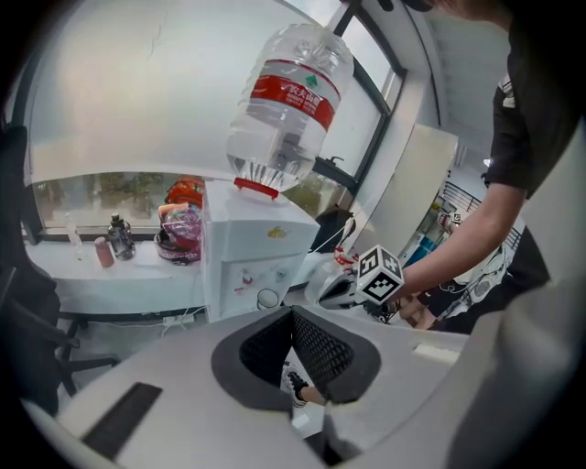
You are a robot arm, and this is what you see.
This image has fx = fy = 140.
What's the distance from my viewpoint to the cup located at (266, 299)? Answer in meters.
That's 0.511 m.
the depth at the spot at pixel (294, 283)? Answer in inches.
The depth is 46.1 in.
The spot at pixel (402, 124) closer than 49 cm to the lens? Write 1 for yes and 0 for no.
0
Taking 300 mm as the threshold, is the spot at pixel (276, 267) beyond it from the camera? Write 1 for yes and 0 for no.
1
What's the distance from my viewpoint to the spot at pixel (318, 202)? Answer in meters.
Its depth is about 1.354 m.
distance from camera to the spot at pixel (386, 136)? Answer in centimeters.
Depth: 104.2 cm.
